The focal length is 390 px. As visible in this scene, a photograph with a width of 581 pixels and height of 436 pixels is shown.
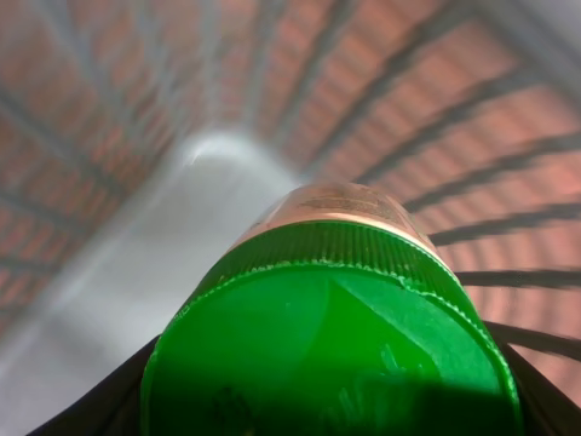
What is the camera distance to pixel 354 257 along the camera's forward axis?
0.061 m

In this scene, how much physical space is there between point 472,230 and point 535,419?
193mm

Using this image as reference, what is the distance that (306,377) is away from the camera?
6.2 cm

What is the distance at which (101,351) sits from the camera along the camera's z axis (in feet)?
0.987

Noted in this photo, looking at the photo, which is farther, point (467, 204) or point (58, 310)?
point (58, 310)

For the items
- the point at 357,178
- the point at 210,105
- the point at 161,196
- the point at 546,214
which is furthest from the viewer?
the point at 161,196

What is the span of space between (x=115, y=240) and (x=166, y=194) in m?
0.053

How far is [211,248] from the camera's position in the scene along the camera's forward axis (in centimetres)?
32.1

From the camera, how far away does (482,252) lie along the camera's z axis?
0.767 feet

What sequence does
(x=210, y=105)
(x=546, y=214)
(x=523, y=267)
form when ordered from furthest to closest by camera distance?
1. (x=210, y=105)
2. (x=523, y=267)
3. (x=546, y=214)

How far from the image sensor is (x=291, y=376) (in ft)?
0.205

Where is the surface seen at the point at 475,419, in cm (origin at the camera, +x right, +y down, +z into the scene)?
(2.9, 3.2, 6.1)

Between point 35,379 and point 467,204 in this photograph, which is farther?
point 35,379

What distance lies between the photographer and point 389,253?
0.221 ft

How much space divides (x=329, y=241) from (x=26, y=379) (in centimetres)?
32.2

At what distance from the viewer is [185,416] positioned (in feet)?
0.213

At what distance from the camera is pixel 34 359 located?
0.962ft

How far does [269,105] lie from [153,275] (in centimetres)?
15.9

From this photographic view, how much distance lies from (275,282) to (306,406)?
0.021 metres

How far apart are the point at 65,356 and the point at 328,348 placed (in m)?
0.305

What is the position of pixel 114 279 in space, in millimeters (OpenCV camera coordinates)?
(-136, 47, 308)

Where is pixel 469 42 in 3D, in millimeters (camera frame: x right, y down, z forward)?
(70, -68, 151)

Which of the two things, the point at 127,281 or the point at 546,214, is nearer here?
the point at 546,214
